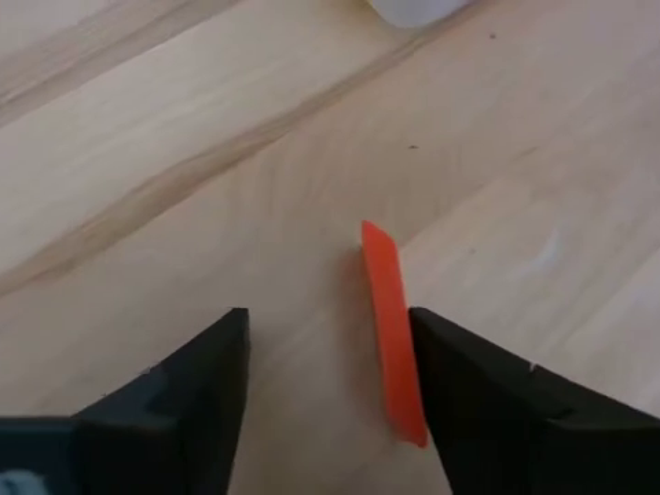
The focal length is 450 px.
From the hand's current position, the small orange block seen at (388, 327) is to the right.
